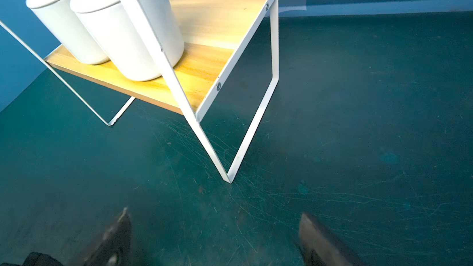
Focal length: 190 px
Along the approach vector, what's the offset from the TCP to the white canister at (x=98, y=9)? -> roughly 10.2 cm
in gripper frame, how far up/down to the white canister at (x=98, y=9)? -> up 9.2 cm
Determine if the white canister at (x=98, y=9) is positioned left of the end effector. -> yep
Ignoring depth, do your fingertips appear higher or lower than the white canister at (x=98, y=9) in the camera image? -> lower
